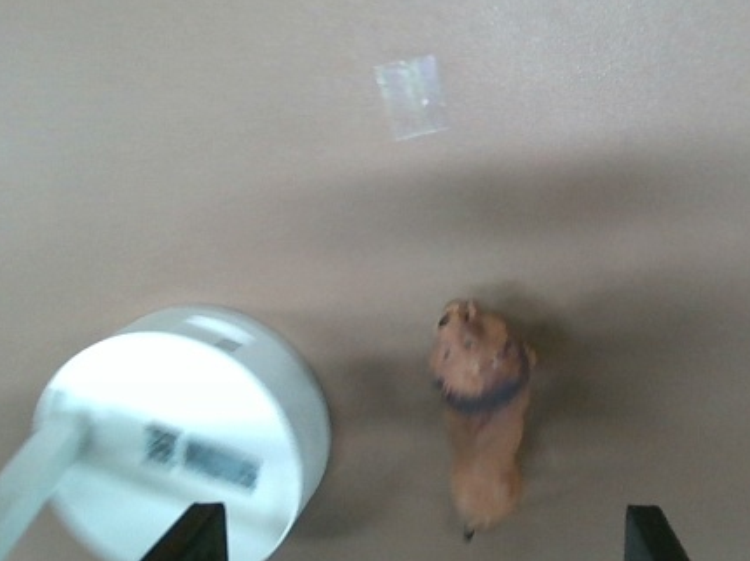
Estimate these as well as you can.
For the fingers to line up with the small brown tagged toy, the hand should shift 1.3 centimeters right.
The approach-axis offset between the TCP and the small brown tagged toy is 5.1 centimeters.
